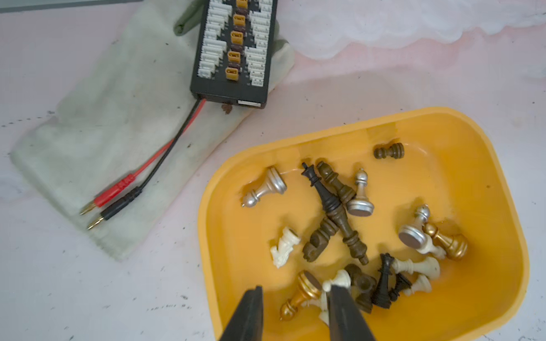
Measured from the camera, point (239, 219) is 10.1 inches away.
The z-distance from the camera to point (156, 50) is 10.1 inches.
Point (151, 31) sits 10.2 inches from the camera.
Point (293, 198) and point (318, 10) are 7.6 inches apart.
The straight-line distance between point (267, 335) and point (185, 50) is 9.7 inches.
The depth of point (293, 198) is 10.4 inches.
Looking at point (267, 335) and point (318, 10), the one further back is point (318, 10).
Point (185, 50) sits 10.3 inches from the camera.
